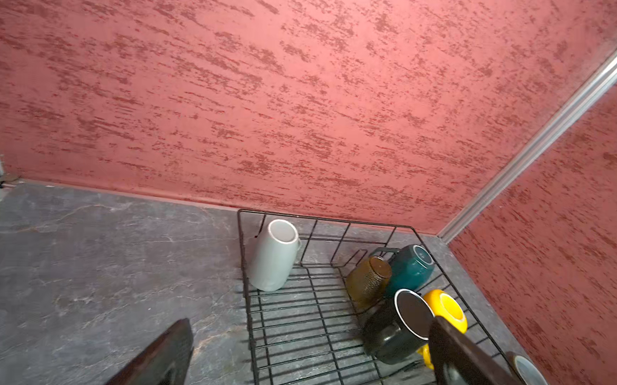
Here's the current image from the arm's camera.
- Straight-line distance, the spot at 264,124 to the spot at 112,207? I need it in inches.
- 12.5 inches
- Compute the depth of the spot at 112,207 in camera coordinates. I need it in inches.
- 17.6 inches
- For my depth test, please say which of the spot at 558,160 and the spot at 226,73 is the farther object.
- the spot at 558,160
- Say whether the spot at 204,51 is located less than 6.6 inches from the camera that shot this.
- no
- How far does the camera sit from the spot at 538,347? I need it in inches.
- 25.7 inches
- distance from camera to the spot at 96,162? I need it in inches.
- 17.9 inches
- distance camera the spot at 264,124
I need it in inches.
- 18.8 inches
